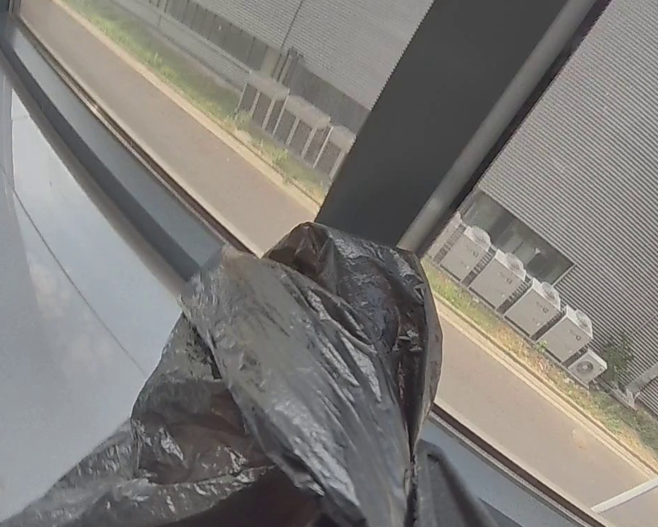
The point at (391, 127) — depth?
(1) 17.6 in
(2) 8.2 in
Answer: 2
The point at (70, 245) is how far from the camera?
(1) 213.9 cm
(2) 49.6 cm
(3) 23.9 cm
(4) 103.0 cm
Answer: 2
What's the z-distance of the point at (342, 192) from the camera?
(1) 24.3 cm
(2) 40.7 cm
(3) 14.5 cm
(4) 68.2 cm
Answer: 1
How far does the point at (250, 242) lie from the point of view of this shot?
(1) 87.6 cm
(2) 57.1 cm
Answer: 2
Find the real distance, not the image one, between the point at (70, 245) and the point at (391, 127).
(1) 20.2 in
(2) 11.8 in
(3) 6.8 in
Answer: 1
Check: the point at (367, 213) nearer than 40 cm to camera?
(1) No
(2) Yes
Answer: 2
